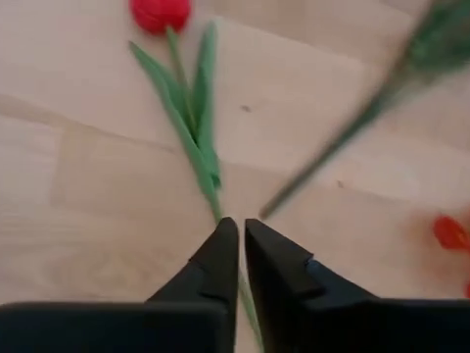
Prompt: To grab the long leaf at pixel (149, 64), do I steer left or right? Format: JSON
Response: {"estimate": "left"}

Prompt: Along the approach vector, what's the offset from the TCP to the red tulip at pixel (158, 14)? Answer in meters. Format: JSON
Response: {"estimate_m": 0.111}

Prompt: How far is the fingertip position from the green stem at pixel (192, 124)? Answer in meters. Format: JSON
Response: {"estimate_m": 0.103}

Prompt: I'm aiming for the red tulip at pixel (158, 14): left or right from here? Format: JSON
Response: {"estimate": "left"}

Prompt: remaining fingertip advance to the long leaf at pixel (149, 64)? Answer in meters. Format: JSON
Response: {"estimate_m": 0.107}

